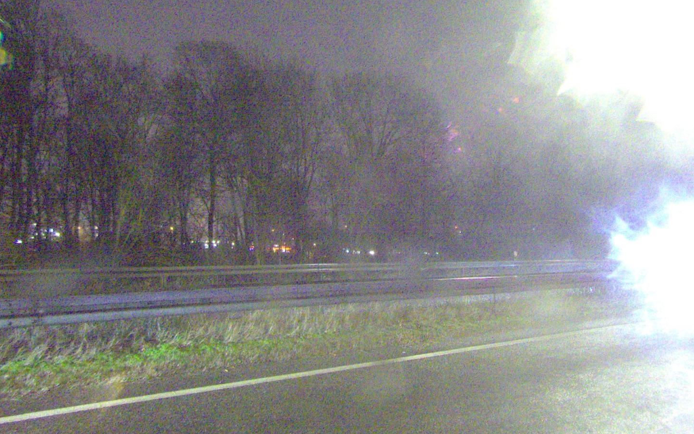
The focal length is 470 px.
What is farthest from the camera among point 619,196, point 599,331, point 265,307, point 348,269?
point 619,196

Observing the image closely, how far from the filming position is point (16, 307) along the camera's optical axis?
4.81m

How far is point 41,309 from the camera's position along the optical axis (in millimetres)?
4889

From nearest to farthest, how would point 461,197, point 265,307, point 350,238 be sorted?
point 265,307 → point 350,238 → point 461,197

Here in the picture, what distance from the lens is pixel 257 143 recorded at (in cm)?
2534

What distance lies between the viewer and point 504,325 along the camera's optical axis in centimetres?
776

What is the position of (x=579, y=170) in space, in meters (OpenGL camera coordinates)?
(30.61, 5.81, -65.11)

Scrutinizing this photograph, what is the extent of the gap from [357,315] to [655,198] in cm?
1283

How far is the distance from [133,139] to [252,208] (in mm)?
7126

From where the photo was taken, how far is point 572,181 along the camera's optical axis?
63.8m

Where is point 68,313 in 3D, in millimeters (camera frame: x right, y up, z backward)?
(-3091, -1027, -5016)

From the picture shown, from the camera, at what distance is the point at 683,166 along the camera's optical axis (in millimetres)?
15266

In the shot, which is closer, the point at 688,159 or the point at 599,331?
the point at 599,331

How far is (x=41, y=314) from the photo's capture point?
4858mm

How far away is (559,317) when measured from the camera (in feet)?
28.7

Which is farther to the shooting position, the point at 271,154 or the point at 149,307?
the point at 271,154

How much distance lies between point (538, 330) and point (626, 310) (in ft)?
11.4

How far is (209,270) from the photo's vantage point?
16.0m

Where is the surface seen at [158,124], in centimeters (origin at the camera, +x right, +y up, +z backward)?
(-739, 348, -1817)

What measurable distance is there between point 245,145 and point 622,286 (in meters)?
18.7

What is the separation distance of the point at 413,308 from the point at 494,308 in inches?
73.0

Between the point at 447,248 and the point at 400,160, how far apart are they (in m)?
43.8

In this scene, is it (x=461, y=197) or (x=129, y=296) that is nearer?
(x=129, y=296)
